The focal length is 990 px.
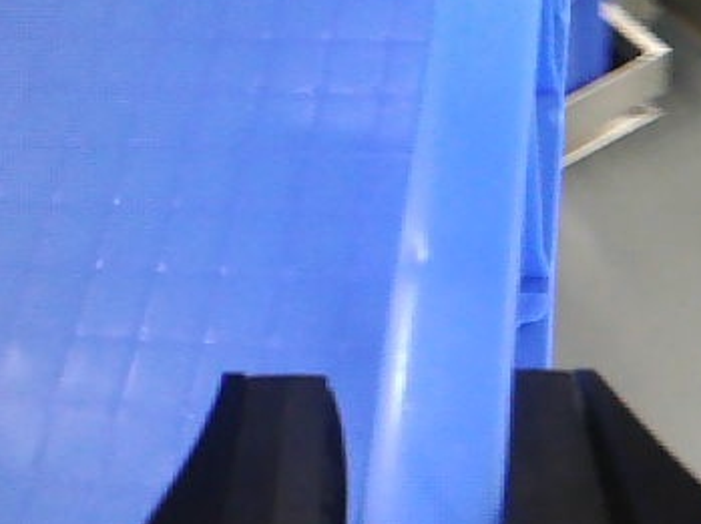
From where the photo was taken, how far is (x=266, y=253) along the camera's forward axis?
0.306 meters

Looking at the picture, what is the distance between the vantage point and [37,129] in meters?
0.337

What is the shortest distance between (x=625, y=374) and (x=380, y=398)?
3.551 feet

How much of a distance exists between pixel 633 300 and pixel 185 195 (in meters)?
0.926

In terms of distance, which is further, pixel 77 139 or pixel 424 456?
pixel 77 139

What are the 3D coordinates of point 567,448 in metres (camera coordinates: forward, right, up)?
(0.100, 0.021, -0.018)

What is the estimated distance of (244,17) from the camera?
0.335 m

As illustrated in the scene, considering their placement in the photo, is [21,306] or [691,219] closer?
[21,306]

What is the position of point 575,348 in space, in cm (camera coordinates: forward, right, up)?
(123.0, 27.6, -10.6)

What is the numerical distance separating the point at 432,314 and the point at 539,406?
0.017m

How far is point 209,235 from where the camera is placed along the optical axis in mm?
312

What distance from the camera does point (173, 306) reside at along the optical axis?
0.304m

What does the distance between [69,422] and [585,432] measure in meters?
0.220

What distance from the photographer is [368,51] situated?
12.80 inches

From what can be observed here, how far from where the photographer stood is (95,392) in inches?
11.69

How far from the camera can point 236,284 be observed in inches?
11.93

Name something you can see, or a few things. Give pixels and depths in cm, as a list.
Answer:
- blue bin (119, 117): 33.4 cm

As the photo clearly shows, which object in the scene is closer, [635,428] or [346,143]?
[635,428]
